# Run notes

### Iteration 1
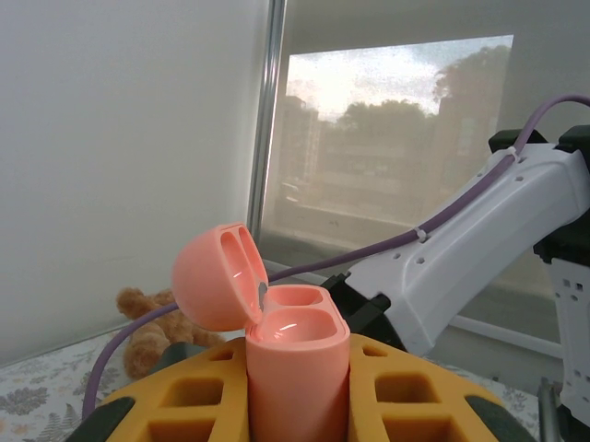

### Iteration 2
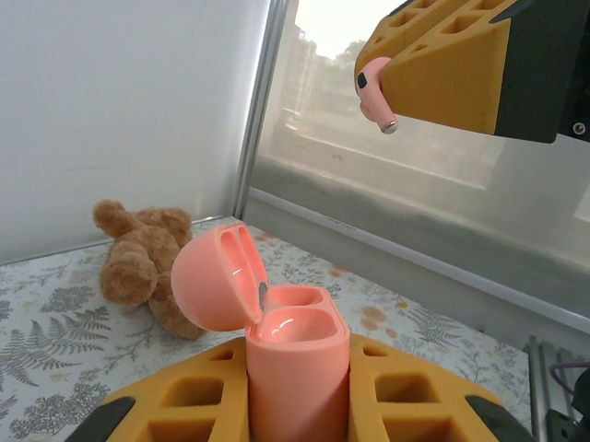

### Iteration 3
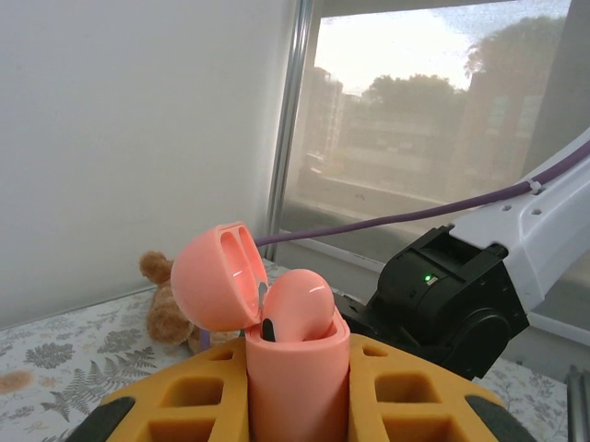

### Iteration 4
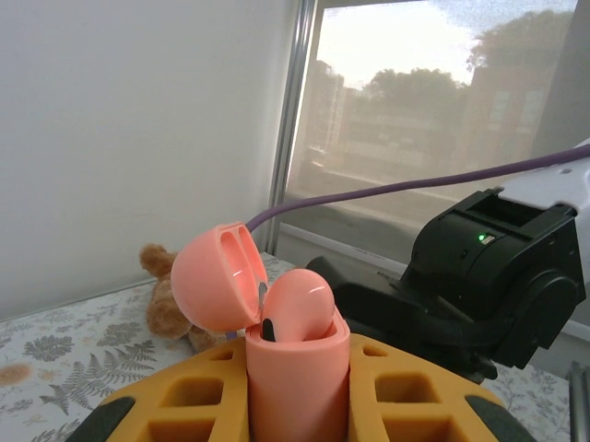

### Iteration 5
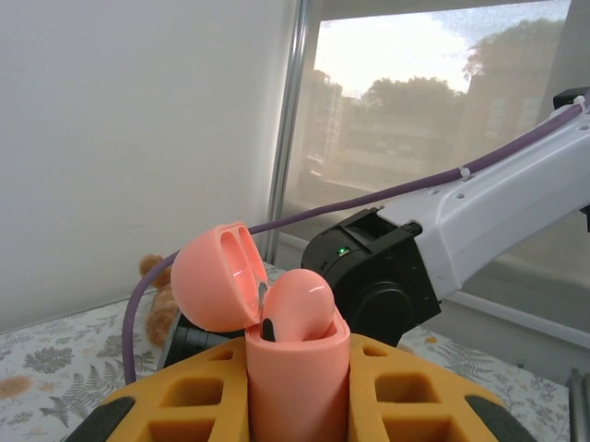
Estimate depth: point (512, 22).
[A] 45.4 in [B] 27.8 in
[B] 27.8 in
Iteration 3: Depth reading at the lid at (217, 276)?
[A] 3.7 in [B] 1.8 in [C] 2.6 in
[C] 2.6 in
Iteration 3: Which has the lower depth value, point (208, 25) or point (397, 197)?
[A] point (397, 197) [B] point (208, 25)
[B] point (208, 25)
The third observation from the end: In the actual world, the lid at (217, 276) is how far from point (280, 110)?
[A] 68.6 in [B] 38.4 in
[B] 38.4 in
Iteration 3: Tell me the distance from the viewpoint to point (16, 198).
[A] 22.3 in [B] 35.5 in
[A] 22.3 in
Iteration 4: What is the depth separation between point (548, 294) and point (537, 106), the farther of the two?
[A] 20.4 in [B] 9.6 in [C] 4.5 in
[A] 20.4 in
